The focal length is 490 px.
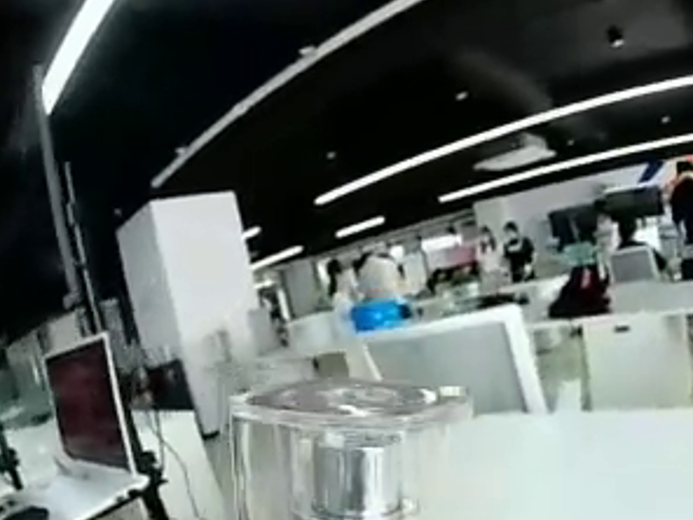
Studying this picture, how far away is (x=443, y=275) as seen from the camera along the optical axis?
5556 mm

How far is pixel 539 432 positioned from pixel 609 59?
4.01 m

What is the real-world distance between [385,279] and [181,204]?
220.4 centimetres

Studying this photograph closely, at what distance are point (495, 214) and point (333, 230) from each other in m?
1.98

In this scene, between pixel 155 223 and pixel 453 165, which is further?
pixel 453 165

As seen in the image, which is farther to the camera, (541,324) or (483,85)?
(483,85)

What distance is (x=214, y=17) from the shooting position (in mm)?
2608

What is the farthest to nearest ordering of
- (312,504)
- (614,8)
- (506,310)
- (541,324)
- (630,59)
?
(630,59)
(614,8)
(541,324)
(506,310)
(312,504)

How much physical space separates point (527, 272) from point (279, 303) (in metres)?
2.83

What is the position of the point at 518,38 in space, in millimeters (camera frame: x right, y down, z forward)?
(1260, -1747, 3353)

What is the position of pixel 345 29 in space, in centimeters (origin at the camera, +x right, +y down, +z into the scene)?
(-1.0, -147.5, 289.3)

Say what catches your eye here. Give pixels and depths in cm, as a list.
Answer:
- dark monitor (85, 408): 75.5 cm

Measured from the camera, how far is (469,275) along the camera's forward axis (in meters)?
5.53

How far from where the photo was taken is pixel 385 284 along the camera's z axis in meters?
4.63

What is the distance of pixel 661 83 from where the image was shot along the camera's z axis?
3899mm

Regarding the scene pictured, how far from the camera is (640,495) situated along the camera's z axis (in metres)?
0.51

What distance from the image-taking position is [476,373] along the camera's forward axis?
113.4 centimetres

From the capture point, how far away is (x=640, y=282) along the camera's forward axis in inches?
133.06
